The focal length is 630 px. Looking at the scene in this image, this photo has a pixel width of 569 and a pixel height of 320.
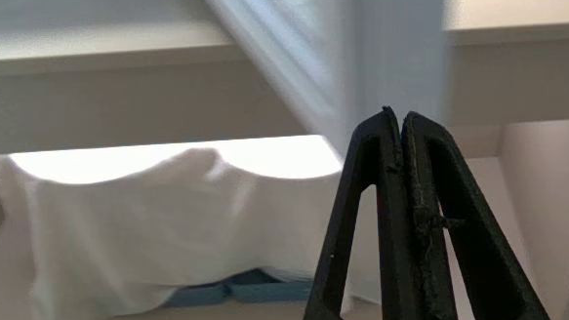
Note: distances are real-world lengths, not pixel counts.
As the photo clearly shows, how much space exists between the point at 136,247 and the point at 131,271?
4.3 cm

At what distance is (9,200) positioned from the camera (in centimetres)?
87.8

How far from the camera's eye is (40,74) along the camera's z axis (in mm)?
504

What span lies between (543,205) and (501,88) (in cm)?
35.4

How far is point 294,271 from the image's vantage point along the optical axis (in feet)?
2.768

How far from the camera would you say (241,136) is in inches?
21.69

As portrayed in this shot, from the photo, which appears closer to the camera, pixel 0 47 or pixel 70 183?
pixel 0 47

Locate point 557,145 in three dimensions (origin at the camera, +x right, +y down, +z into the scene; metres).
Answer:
(0.323, -0.017, 0.729)

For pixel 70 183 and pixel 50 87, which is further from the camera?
pixel 70 183

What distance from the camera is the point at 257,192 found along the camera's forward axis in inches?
28.95

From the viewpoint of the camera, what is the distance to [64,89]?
0.512 m

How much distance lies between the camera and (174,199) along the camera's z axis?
771 millimetres

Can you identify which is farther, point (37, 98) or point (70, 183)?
point (70, 183)

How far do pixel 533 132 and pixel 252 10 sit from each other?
550 mm

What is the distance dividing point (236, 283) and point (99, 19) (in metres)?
0.461

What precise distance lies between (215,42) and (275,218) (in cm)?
31.6

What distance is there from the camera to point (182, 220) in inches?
30.90

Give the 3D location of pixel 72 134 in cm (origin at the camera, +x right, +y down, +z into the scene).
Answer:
(-17.5, -2.1, 55.2)

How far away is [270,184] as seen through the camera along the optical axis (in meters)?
0.727

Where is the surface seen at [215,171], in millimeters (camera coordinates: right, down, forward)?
(-79, 14, 753)

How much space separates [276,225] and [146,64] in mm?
324
